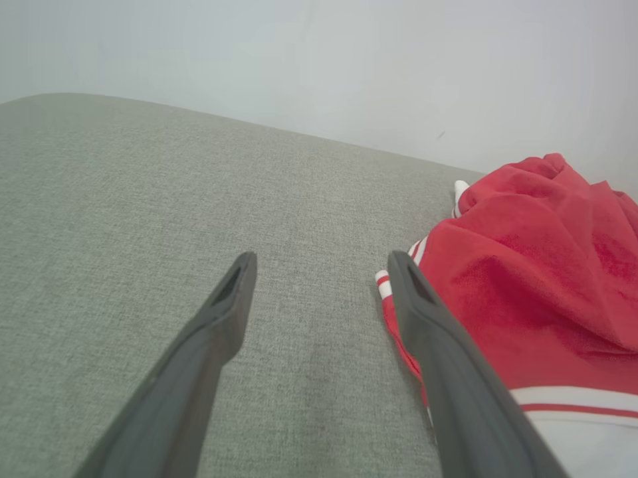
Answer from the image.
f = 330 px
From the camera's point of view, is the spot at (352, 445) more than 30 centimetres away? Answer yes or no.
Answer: no
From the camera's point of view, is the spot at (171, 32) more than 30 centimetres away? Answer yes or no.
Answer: yes
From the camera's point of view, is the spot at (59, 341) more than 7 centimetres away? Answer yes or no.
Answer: yes
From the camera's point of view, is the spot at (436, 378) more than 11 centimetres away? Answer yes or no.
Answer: no
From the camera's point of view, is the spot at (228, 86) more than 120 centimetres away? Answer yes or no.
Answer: no
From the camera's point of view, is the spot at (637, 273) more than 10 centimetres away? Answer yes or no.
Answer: yes
